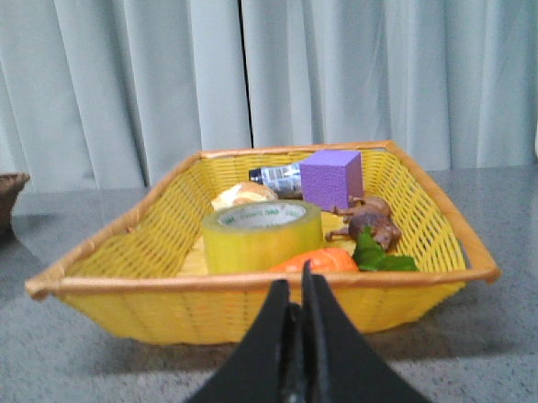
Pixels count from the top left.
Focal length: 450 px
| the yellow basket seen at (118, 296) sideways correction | left by 112 mm |
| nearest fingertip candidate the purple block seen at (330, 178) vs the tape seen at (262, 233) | the tape |
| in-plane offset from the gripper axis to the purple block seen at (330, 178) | right by 41 mm, down by 106 mm |
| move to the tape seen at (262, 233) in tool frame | left by 28 mm, down by 92 mm, forward by 232 mm |
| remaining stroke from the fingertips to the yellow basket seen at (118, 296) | 144 mm |
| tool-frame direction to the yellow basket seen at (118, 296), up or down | down |
